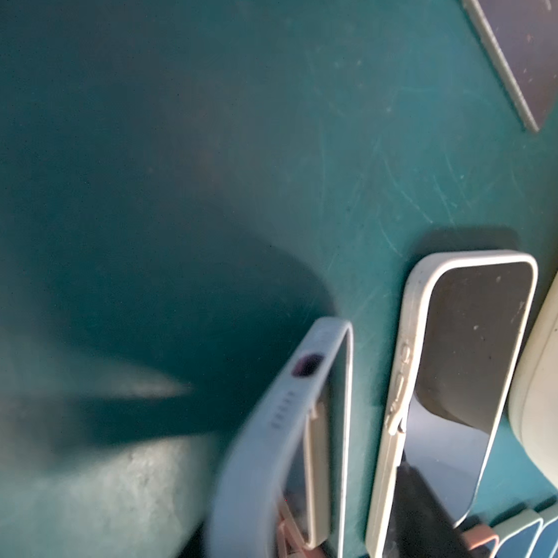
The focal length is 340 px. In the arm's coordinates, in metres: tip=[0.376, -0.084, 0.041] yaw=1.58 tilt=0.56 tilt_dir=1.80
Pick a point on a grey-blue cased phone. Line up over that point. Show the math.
Grey-blue cased phone: at (287, 452)
Spot straight below the gripper: (287, 412)
Offset right in the picture ≈ -0.018 m
Offset up in the picture ≈ 0.028 m, after correcting for the viewing angle (in raw pixels, the point is below the landing spot)
Picture right, in the arm's axes = (cos(yaw), sin(yaw)) = (cos(1.58), sin(1.58)) = (-0.009, 1.000)
Picture up, in the arm's axes = (-sin(yaw), cos(yaw)) = (-1.000, -0.009)
Move = offset right · picture right + offset up · picture up = -0.018 · (-0.009, 1.000) + 0.028 · (-1.000, -0.009) = (-0.028, -0.018) m
Target = tip + move = (0.376, -0.084) + (-0.028, -0.018) = (0.348, -0.102) m
Distance to move = √((-0.028)² + (-0.018)²) = 0.033 m
Already lined up (within 0.02 m)? 0.033 ≥ 0.02, so no
